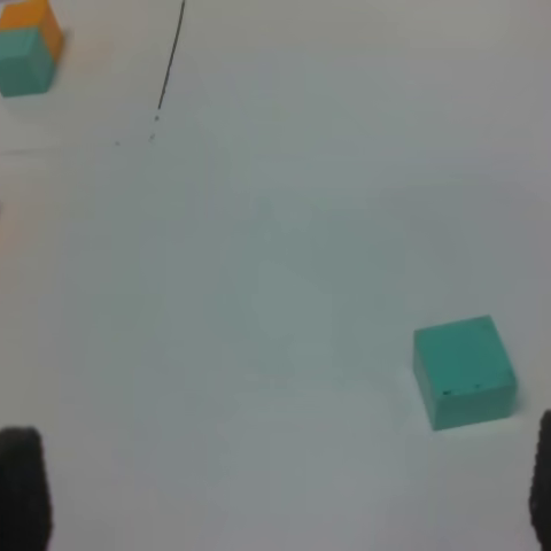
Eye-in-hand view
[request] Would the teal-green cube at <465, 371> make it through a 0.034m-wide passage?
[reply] No
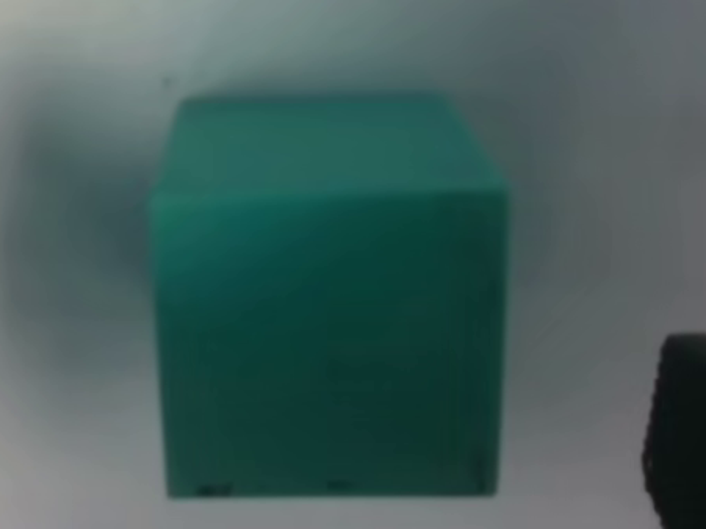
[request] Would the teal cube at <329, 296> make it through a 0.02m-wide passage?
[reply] No
